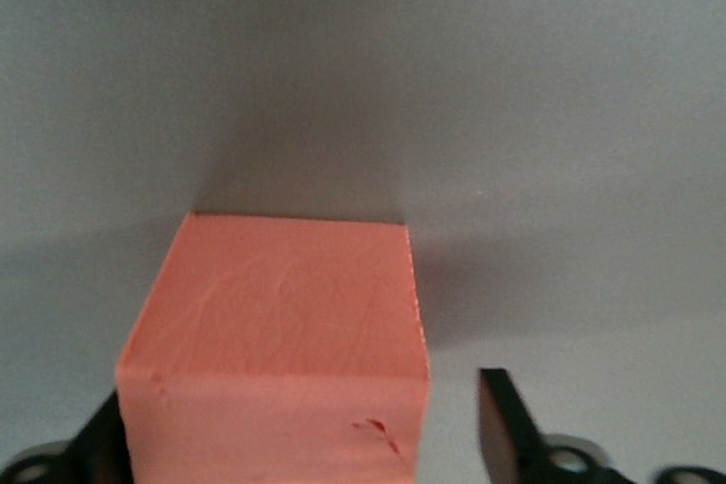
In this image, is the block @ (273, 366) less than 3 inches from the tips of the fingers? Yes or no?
yes

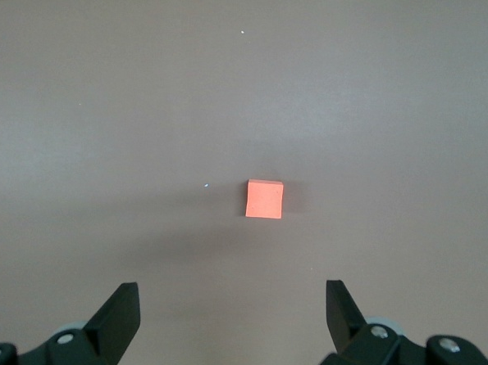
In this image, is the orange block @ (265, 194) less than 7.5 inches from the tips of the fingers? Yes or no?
no

